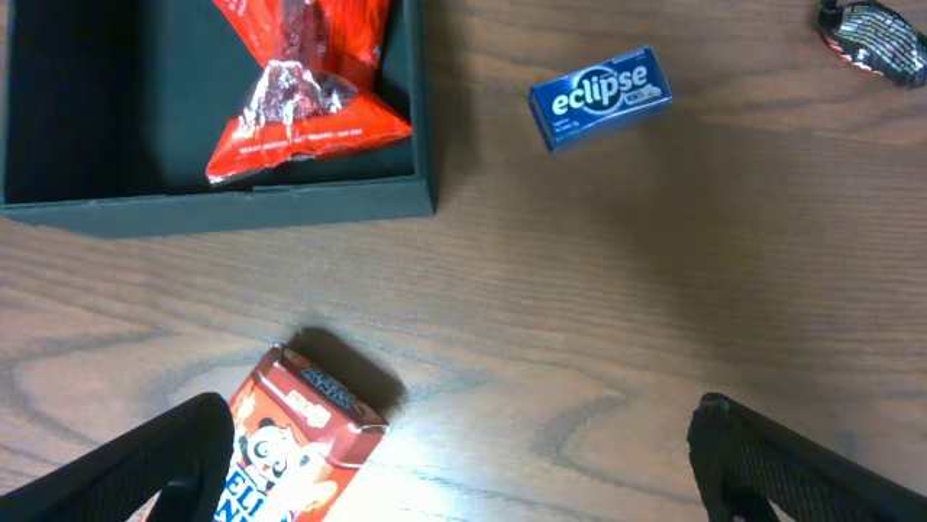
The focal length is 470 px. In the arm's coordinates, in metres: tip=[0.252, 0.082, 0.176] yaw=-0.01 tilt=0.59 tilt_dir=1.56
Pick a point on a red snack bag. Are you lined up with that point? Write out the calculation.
Red snack bag: pixel (307, 118)
Going straight down, the gripper lands at: (459, 368)
Error right in the image ≈ -0.080 m
Error up in the image ≈ 0.129 m
Image right, in the arm's axes = (cos(yaw), sin(yaw)) = (cos(-0.01), sin(-0.01)) = (1.000, -0.010)
Image up, in the arm's axes = (-sin(yaw), cos(yaw)) = (0.010, 1.000)
Move = error right × image right + error up × image up = -0.080 × (1.000, -0.010) + 0.129 × (0.010, 1.000) = (-0.079, 0.130) m
New position = tip + move = (0.252, 0.082) + (-0.079, 0.130) = (0.173, 0.212) m
Distance to move = √((-0.079)² + 0.130²) = 0.152 m
Lined up (within 0.02 m)? 0.152 ≥ 0.02, so no
